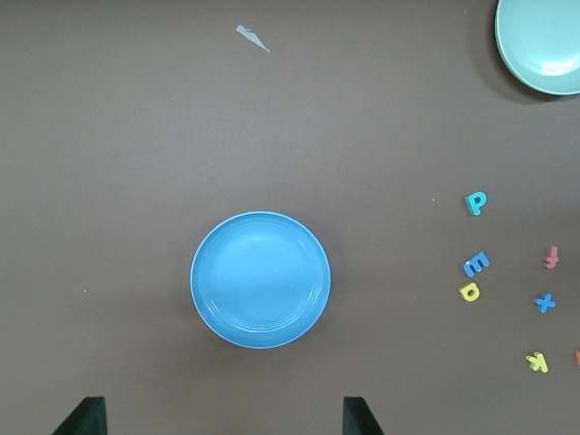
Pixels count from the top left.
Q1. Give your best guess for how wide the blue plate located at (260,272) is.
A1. 0.197 meters.

